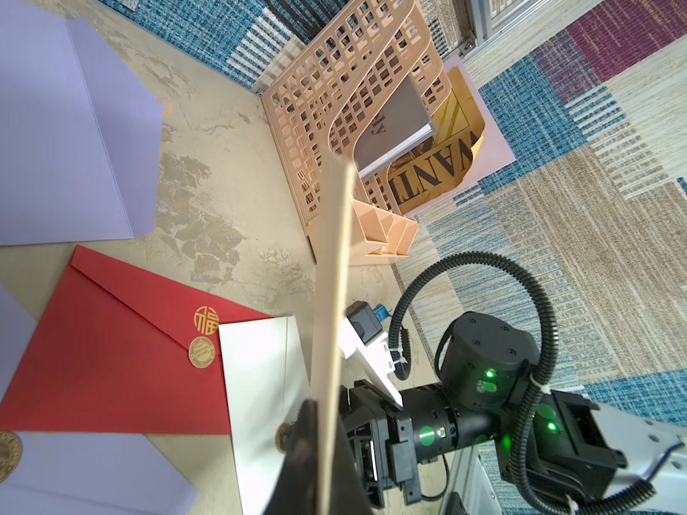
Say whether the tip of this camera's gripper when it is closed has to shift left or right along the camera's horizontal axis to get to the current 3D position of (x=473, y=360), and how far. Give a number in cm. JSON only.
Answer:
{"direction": "right", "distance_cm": 11.4}

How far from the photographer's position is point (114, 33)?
0.291 meters

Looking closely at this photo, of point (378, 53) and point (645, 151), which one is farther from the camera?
point (645, 151)

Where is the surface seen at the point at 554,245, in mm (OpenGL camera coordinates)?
(418, 24, -611)

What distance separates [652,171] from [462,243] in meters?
0.320

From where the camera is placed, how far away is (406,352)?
0.296m

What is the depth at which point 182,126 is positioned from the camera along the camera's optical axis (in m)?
0.325

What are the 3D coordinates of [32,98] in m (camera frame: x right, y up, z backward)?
(-0.245, 0.118, -0.204)

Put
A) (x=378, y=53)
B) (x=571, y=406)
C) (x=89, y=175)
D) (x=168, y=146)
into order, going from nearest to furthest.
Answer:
(x=89, y=175)
(x=571, y=406)
(x=168, y=146)
(x=378, y=53)

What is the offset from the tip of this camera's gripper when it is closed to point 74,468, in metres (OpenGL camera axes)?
(-0.147, -0.066, -0.060)

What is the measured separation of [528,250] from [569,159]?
0.179 m

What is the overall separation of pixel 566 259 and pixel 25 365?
766 millimetres

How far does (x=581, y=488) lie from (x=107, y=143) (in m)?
0.478

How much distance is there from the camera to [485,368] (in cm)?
24.6

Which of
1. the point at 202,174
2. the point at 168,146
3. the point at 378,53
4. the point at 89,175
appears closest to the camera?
the point at 89,175

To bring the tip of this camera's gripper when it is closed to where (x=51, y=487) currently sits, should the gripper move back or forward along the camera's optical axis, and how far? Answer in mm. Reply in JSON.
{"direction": "forward", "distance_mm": 50}

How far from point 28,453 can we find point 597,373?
78.9cm

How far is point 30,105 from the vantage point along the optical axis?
201 mm

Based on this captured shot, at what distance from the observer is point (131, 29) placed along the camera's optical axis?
0.311m

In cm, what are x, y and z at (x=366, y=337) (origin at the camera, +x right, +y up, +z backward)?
(2.0, -6.8, -26.6)

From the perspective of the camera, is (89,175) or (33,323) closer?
(33,323)

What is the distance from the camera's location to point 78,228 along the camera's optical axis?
0.199 m

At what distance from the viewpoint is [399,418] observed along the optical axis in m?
0.248

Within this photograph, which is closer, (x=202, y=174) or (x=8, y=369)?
(x=8, y=369)

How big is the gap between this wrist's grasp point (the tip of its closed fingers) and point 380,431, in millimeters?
168

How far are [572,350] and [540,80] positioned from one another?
51.0 cm

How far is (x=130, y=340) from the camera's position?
20.2 centimetres
